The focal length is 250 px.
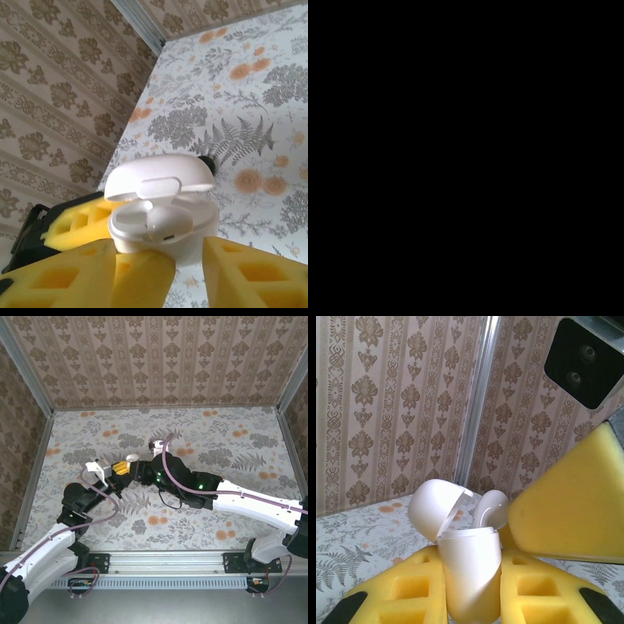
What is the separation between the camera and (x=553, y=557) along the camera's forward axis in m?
0.071

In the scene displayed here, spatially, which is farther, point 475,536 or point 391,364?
point 391,364

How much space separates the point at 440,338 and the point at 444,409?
0.211m

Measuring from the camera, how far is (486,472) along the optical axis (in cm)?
95.3

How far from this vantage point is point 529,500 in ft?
0.239

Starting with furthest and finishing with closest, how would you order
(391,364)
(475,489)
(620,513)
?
(475,489), (391,364), (620,513)

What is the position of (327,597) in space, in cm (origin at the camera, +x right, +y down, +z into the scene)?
(-21.8, 19.6, 37.8)

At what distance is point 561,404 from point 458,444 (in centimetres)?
39.3

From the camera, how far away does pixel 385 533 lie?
562 mm

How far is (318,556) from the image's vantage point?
0.454 m

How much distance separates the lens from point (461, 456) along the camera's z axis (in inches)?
38.57

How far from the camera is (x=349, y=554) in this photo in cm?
47.5

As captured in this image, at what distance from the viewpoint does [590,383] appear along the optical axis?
138 mm

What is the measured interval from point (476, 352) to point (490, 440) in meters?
0.312

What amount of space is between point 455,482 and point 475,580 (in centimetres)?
94.3

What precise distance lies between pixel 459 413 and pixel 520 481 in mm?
327

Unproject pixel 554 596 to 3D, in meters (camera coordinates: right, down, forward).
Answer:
(0.021, 0.031, 0.060)

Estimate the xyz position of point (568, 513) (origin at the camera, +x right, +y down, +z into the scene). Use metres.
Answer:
(0.025, 0.011, 0.064)

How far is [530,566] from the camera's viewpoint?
0.246 feet

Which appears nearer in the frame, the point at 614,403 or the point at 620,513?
the point at 620,513

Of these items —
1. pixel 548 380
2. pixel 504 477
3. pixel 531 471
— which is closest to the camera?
pixel 548 380

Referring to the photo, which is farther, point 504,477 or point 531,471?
point 504,477
